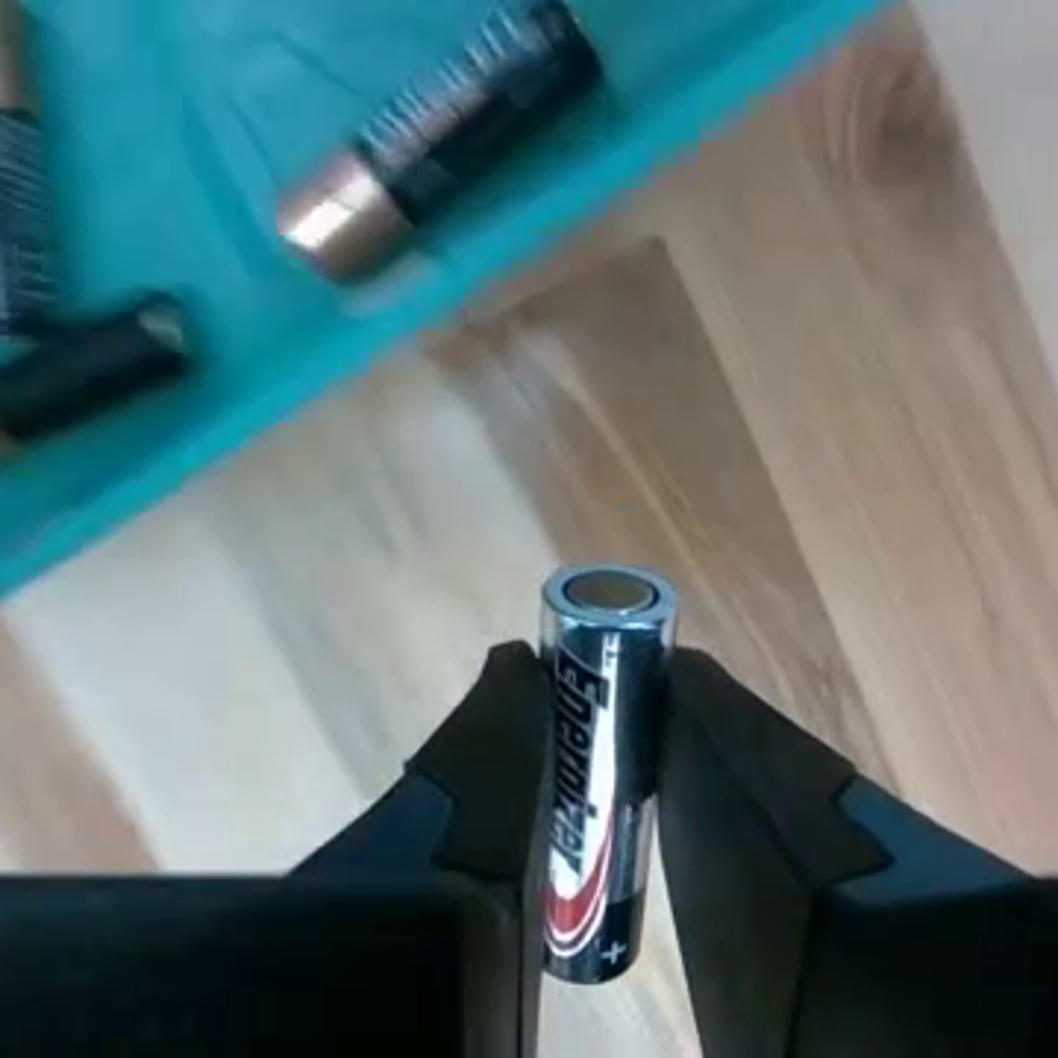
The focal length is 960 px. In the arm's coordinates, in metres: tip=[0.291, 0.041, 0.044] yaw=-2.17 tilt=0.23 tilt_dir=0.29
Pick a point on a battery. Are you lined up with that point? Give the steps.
Battery: at (603, 771)
Spot straight below the gripper: (607, 706)
Offset right in the picture ≈ 0.001 m
Offset up in the picture ≈ -0.002 m
Picture right, in the arm's axes = (cos(yaw), sin(yaw)) = (cos(-2.17), sin(-2.17)) = (-0.564, -0.826)
Picture up, in the arm's axes = (-sin(yaw), cos(yaw)) = (0.826, -0.564)
Move = offset right × picture right + offset up × picture up = 0.001 × (-0.564, -0.826) + (-0.002) × (0.826, -0.564) = (-0.002, 0.000) m
Goal = tip + move = (0.291, 0.041) + (-0.002, 0.000) = (0.289, 0.041) m
Distance to move = √((-0.002)² + 0.000²) = 0.002 m
Lined up (within 0.02 m)? 0.002 < 0.02, so yes
